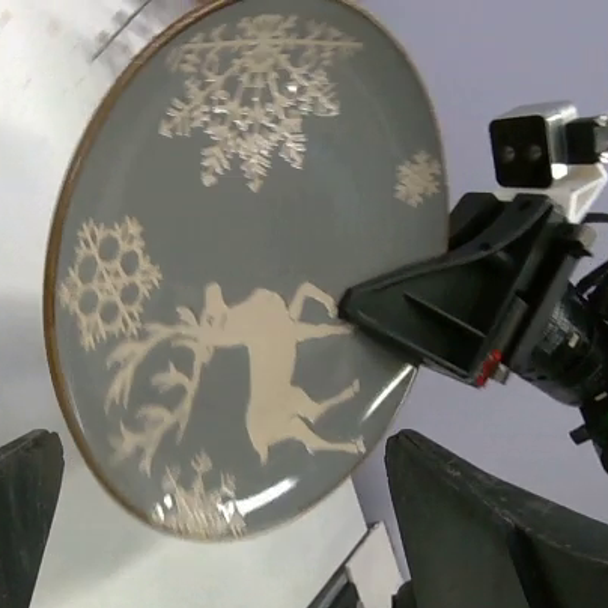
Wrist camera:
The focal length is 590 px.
**How far must the end effector move forward until its tips are level with the plate located at (258,166), in millimeters? Format: JSON**
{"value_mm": 115}

**how far is the plate located at (258,166) off the gripper centerline, left or right, in millimeters? Format: JSON Positive means right.**
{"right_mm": 11}

